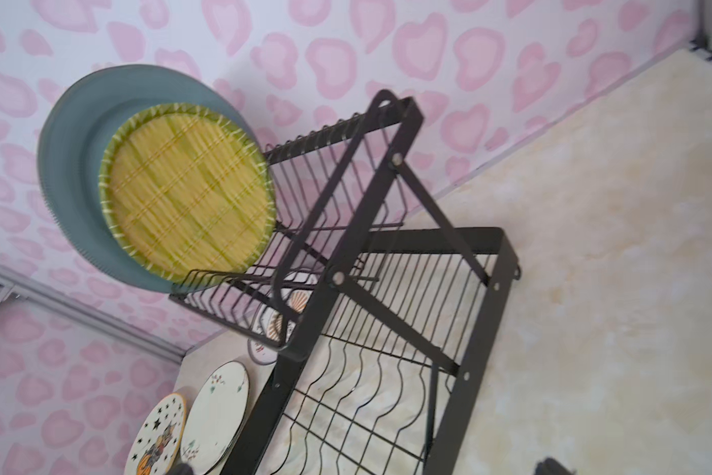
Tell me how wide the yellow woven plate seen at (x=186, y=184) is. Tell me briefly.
Close to 172 mm.

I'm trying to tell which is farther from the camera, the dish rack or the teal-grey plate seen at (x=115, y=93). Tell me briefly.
the teal-grey plate

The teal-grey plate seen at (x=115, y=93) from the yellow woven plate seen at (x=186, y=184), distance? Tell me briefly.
Roughly 98 mm in a straight line.

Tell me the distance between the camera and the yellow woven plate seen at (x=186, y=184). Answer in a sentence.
The yellow woven plate seen at (x=186, y=184) sits about 369 mm away.

